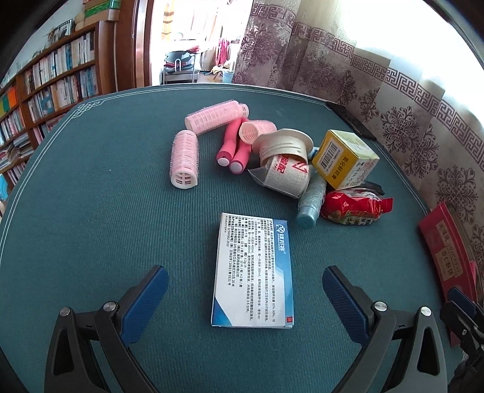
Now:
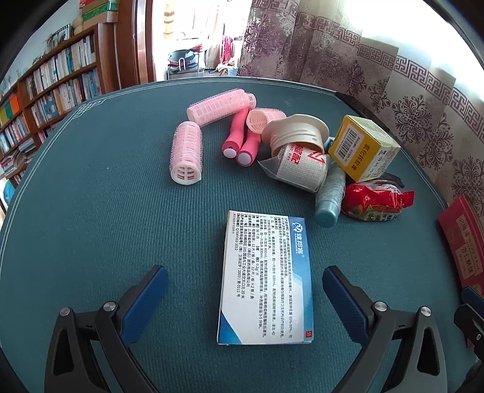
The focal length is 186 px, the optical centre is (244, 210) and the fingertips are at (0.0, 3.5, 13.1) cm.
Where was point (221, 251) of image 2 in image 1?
[215, 247]
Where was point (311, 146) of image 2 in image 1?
[295, 157]
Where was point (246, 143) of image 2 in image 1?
[238, 153]
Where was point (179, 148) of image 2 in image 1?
[178, 156]
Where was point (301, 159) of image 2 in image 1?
[286, 169]
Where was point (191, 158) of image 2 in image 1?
[189, 165]
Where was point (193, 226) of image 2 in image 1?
[190, 226]
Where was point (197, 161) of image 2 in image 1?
[194, 168]
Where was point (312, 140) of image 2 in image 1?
[297, 152]
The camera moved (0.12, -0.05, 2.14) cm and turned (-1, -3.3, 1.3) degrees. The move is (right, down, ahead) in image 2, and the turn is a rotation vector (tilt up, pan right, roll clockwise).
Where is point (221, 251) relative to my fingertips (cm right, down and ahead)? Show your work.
Match in image 1: (215, 247)
Lens distortion: small
Without the rotation = (215, 247) rotated by (1, 3.3, -1.3) degrees = (227, 244)
Shift in y = 244 - 251 = -7 px, too small to triangulate
Estimated depth ≈ 12.8 cm
Right of the camera = (x - centre x) × depth / focal length = (221 - 244) × 12.8 / 186 = -1.6 cm
Down from the camera = (y - centre y) × depth / focal length = (251 - 210) × 12.8 / 186 = 2.8 cm
From the fingertips = (right, down, depth) - fingertips = (-1.6, 2.8, 12.8) - (0.0, 3.5, 13.1) = (-1.6, -0.7, -0.3) cm
Between the fingers? yes
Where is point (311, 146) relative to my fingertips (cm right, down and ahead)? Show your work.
Match in image 1: (295, 157)
Lens distortion: small
Without the rotation = (295, 157) rotated by (1, 3.3, -1.3) degrees = (306, 151)
Shift in x = 306 - 311 = -5 px, too small to triangulate
Estimated depth ≈ 14.9 cm
Right of the camera ≈ 5.8 cm
Down from the camera ≈ -5.6 cm
From the fingertips = (right, down, depth) - fingertips = (5.8, -5.6, 14.9) - (0.0, 3.5, 13.1) = (5.8, -9.1, 1.8) cm
Between the fingers? no
